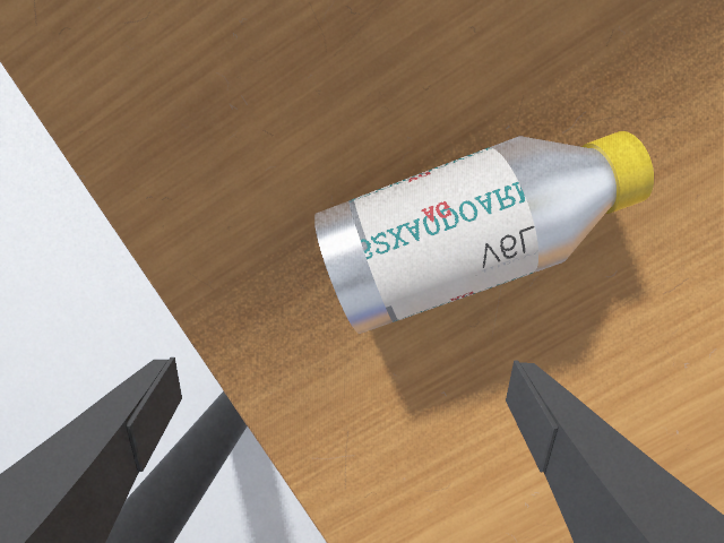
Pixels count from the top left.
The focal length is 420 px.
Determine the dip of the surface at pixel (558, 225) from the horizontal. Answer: about 19°
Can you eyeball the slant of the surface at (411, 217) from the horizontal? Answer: about 27°
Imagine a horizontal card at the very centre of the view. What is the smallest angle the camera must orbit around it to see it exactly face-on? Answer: about 8°
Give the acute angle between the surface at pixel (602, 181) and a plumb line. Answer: about 60°
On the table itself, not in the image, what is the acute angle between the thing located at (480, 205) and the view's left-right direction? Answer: about 20°
